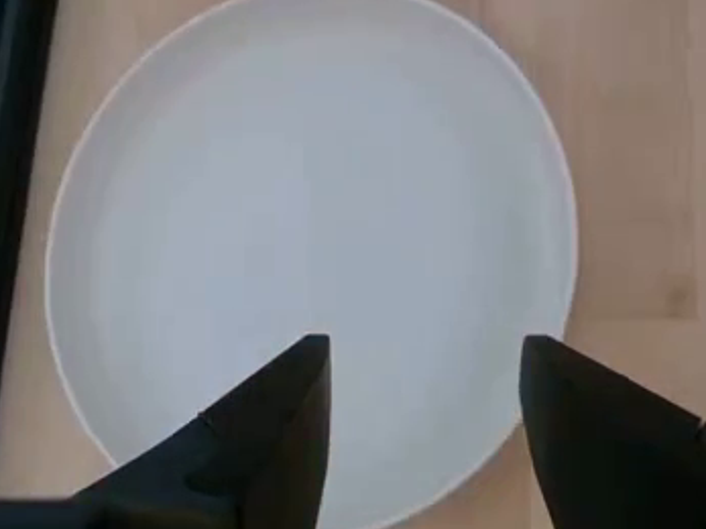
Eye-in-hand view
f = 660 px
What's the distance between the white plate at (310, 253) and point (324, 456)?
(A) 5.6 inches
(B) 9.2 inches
A
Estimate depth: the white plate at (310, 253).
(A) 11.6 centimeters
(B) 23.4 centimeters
B
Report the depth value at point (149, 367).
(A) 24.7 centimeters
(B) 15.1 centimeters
A
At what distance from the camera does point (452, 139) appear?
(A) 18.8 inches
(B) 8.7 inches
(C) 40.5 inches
B
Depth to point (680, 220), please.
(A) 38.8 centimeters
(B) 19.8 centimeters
B
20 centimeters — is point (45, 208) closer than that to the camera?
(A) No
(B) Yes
A
